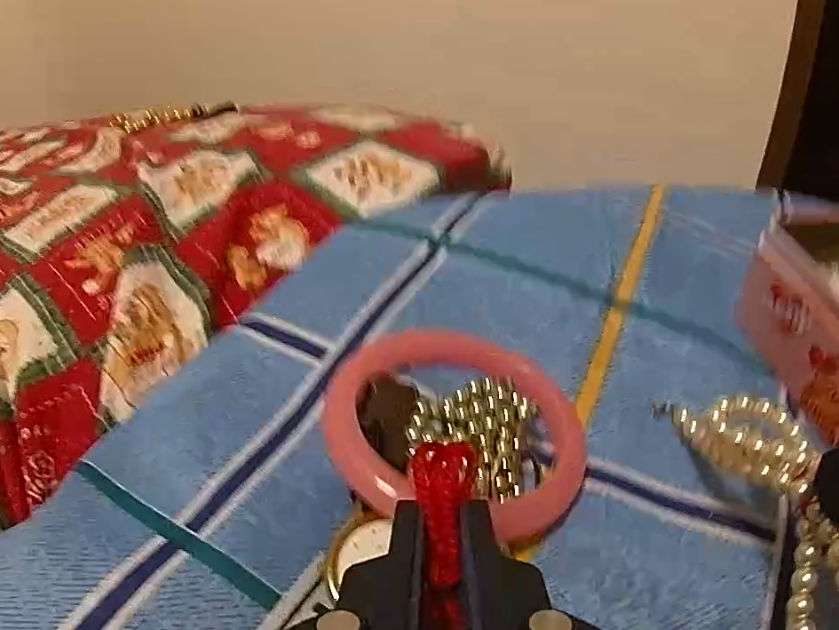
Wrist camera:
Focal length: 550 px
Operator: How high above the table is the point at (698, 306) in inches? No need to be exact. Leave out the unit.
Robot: 0
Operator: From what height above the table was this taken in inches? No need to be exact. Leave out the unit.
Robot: 5
